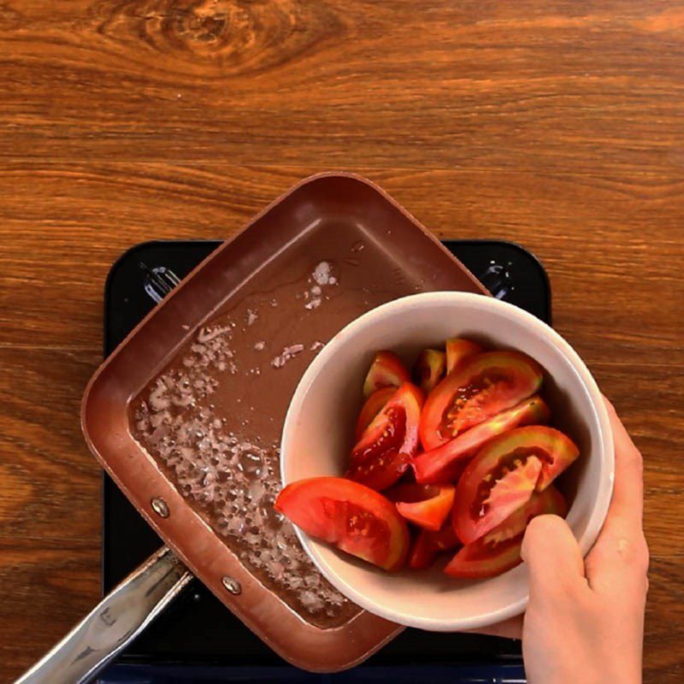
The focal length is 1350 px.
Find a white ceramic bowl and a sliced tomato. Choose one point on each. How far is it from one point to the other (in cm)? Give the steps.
White ceramic bowl: at (342, 407), depth ≈ 69.1 cm
Sliced tomato: at (474, 440), depth ≈ 63.8 cm
Offset across the image ≈ 6.4 cm
Depth offset = 69.1 − 63.8 = 5.3 cm
Total distance = √(offset across the image² + depth offset²) = √(6.4² + 5.3²) = 8.3 cm
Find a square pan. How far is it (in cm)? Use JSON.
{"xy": [283, 321], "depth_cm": 80.1}
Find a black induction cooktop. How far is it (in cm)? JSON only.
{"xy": [198, 606], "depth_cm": 81.3}
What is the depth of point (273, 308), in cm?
80.4
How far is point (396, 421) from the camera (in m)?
0.662
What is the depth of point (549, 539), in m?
0.608
